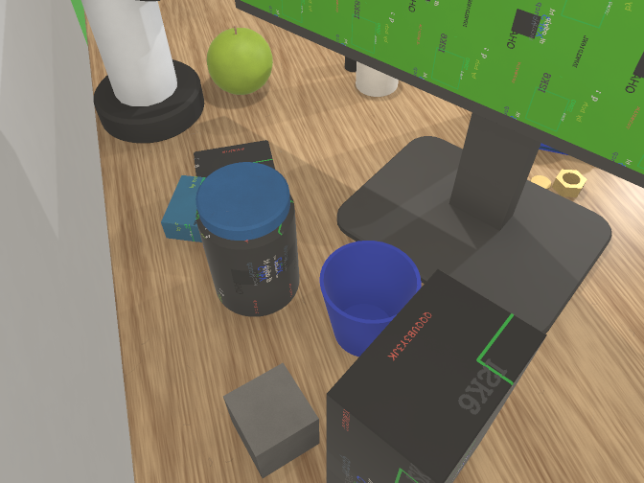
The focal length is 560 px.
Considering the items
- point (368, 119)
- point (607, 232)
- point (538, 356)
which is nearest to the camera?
point (538, 356)

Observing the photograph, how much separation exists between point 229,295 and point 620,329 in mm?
330

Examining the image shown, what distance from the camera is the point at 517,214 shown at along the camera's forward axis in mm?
553

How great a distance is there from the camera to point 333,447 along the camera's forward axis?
1.061 ft

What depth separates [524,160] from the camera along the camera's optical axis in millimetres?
470

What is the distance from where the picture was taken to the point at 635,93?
369 mm

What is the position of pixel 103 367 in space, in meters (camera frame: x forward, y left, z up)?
(0.989, 0.396, -0.228)

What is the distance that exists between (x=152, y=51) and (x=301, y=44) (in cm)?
24.0

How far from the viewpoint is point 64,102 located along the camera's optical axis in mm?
1254

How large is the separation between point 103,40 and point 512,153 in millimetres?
415

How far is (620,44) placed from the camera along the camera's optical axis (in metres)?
0.36

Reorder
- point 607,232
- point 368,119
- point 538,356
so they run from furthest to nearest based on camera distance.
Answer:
point 368,119 > point 607,232 > point 538,356

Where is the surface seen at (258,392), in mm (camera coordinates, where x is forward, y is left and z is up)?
(397, 46, -108)

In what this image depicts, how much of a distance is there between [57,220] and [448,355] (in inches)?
32.71

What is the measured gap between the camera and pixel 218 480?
0.41m

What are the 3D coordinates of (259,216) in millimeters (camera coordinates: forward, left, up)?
(405, 46, 18)

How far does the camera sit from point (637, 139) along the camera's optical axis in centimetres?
38.7

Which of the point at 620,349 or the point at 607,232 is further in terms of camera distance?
the point at 607,232

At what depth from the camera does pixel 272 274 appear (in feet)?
1.46

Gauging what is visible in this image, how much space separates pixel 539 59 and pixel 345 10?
0.17 m

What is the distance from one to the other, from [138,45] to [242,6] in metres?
0.12

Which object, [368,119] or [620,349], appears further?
[368,119]

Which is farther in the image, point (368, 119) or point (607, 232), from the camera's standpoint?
point (368, 119)
